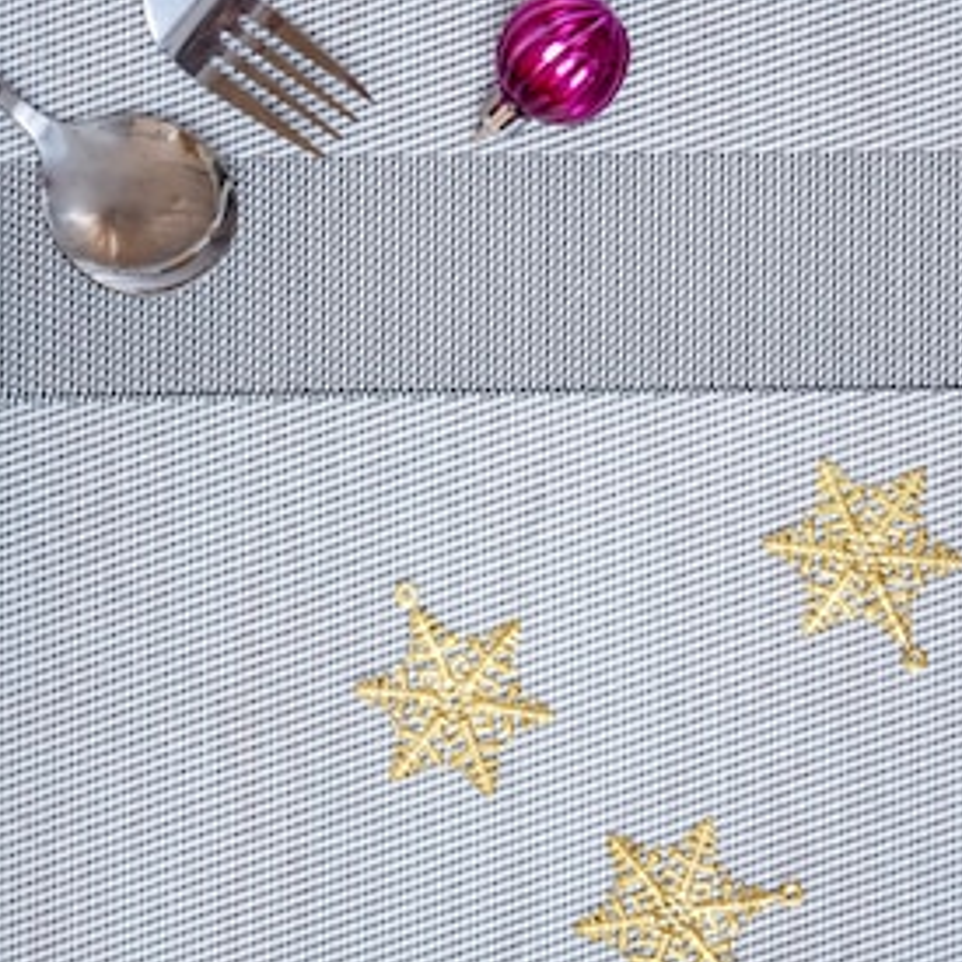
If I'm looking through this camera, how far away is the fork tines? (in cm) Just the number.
60.8
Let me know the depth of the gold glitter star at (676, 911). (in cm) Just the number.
62.2
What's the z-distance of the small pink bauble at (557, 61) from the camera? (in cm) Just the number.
59.1
